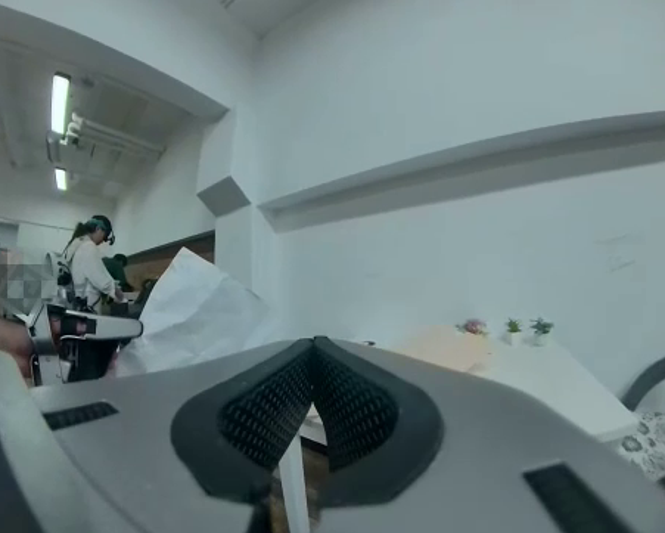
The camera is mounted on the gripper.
Question: How far is the spot at (370, 174) from me, looking through this camera in cm? No need to be exact.
Answer: 93 cm.

Question: I'm trying to figure out if the sheet at pixel (193, 307) or the spot at (466, 98) is closer to the camera. Which?
Answer: The sheet at pixel (193, 307).

Question: Is distance camera to the spot at (270, 135) smaller than 300 cm? (Y/N)
Answer: Y.

Question: How far back from the lens is the spot at (338, 70) in cm? No need to be exact.
Answer: 93 cm.

Question: Of the two, the spot at (136, 93) and the spot at (230, 33), which is closest to the camera?
Answer: The spot at (230, 33).

Question: Is distance camera to the spot at (174, 319) smaller than 20 cm? (Y/N)
Answer: N.

